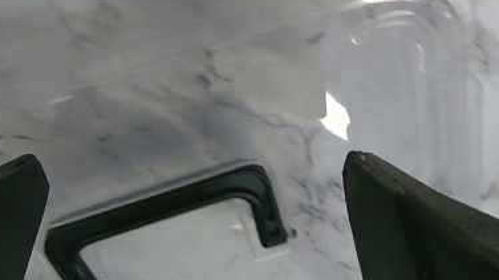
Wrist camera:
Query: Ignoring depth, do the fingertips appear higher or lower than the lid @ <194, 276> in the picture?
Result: higher
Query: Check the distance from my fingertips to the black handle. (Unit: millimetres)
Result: 26 mm
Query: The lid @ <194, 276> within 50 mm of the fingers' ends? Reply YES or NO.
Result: NO
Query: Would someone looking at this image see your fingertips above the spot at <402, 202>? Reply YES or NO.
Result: YES
